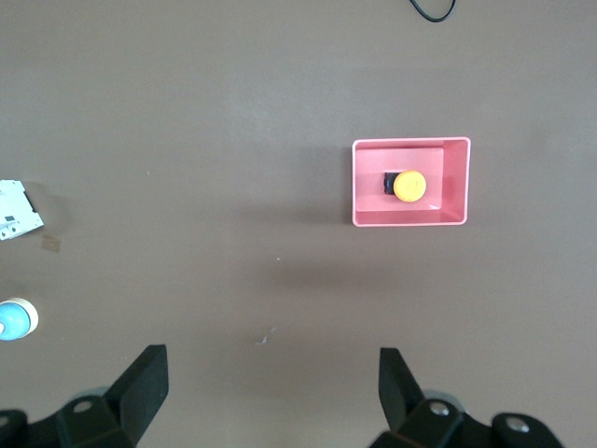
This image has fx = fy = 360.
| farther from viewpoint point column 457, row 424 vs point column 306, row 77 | point column 306, row 77 |
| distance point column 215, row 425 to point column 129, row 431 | 560 mm |
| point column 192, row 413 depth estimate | 597 mm |
